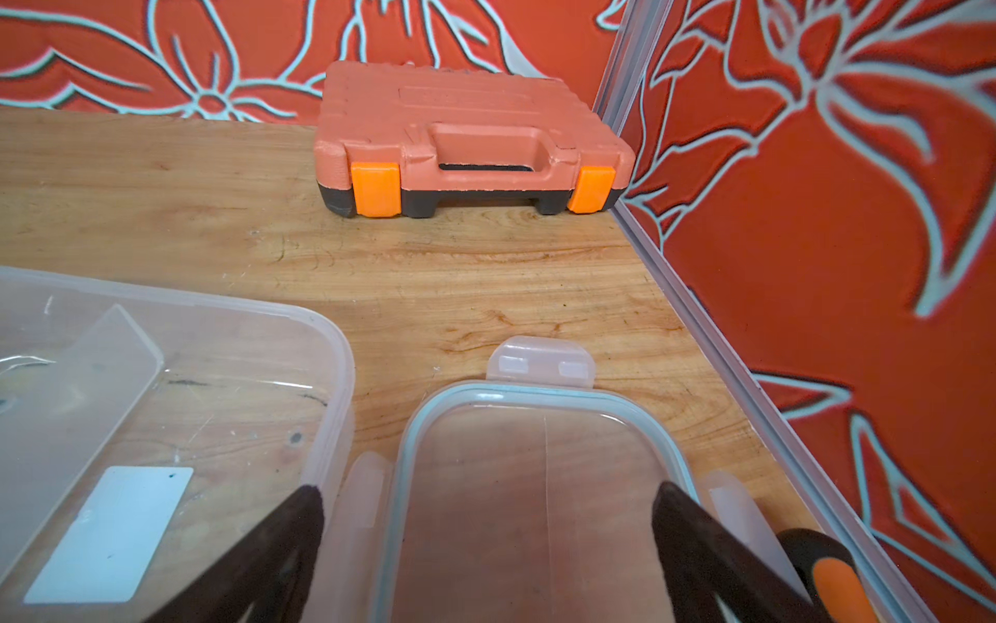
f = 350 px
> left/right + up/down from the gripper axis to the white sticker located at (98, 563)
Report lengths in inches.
5.8 inches to the left / 2.1 inches down
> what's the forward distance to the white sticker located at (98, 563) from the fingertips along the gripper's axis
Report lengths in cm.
1.4 centimetres
